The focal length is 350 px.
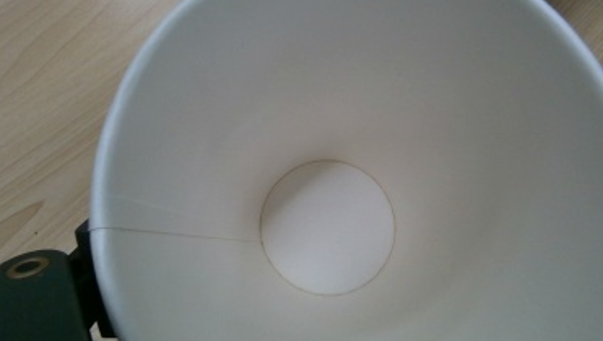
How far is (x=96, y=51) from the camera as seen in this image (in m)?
0.18

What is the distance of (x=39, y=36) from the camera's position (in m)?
0.18

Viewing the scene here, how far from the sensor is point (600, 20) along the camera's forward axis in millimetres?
209

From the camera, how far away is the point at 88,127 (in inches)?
6.78

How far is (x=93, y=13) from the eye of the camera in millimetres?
191

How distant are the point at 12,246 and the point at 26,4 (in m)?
0.13

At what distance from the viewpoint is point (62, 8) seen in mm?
191

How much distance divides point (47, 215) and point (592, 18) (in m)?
0.31

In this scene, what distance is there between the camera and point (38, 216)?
0.520 feet

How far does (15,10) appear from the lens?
0.19 m

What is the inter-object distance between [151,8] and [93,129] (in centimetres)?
7.5

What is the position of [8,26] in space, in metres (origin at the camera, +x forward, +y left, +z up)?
(0.186, 0.154, 0.076)

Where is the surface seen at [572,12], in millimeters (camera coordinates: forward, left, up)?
(210, -164, 96)

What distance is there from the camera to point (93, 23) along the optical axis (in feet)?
0.62

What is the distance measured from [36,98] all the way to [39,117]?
0.01 meters

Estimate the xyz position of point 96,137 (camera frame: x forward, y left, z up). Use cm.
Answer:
(17.1, 9.9, 1.6)

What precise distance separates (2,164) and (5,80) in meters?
0.04
